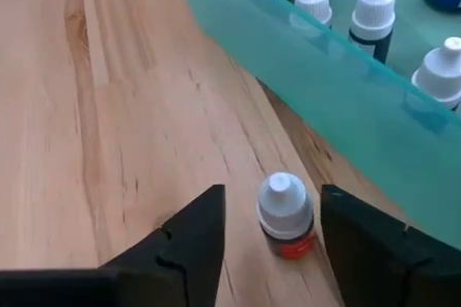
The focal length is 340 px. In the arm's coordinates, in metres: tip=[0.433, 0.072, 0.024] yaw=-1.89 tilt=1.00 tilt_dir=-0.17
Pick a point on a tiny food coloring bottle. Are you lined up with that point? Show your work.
Tiny food coloring bottle: pixel (282, 216)
Going straight down, the gripper lands at: (277, 198)
Error right in the picture: about 0.002 m
Error up in the picture: about -0.010 m
Picture right, in the arm's axes = (cos(yaw), sin(yaw)) = (cos(-1.89), sin(-1.89)) = (-0.314, -0.949)
Picture up, in the arm's axes = (-sin(yaw), cos(yaw)) = (0.949, -0.314)
Move = error right * picture right + error up * picture up = 0.002 * (-0.314, -0.949) + (-0.010) * (0.949, -0.314) = (-0.010, 0.001) m
Goal = tip + move = (0.433, 0.072) + (-0.010, 0.001) = (0.423, 0.073) m
Length of the move = sqrt((-0.010)^2 + 0.001^2) = 0.010 m
Lined up (within 0.02 m)? 0.010 < 0.02, so yes
